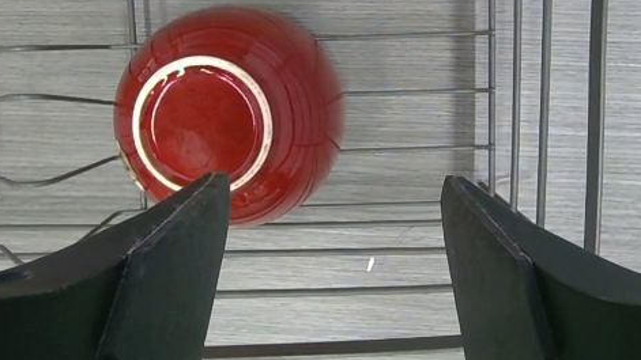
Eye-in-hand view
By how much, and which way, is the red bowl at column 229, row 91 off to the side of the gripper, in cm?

Left by 4.4 centimeters.

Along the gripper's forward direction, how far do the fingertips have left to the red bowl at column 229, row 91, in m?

0.069 meters.

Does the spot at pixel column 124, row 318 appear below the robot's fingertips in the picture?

Yes.

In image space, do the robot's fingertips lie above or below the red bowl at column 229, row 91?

Below.

